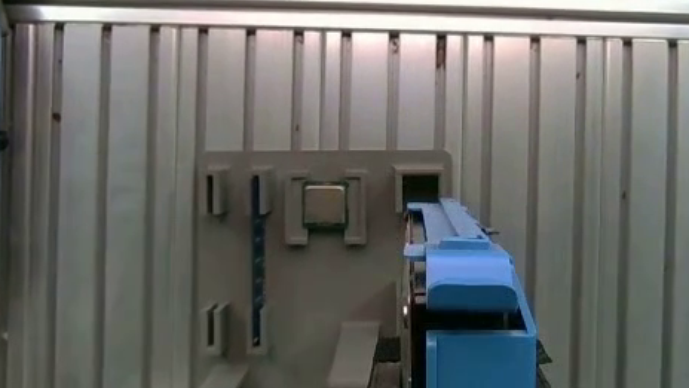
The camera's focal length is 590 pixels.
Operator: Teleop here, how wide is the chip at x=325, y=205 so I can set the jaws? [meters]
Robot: 0.034 m
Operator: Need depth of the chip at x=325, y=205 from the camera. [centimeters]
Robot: 47.4 cm
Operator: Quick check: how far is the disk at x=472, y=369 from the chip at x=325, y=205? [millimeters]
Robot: 371 mm
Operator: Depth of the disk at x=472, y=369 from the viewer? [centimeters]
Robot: 11.3 cm
